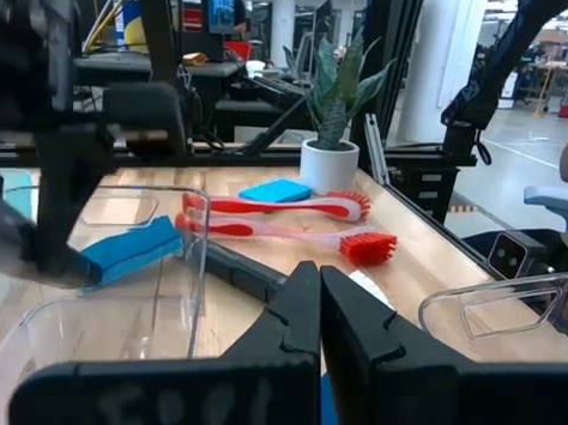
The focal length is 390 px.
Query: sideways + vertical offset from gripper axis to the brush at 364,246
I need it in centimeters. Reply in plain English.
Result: It's 7.8 centimetres to the right and 13.2 centimetres down.
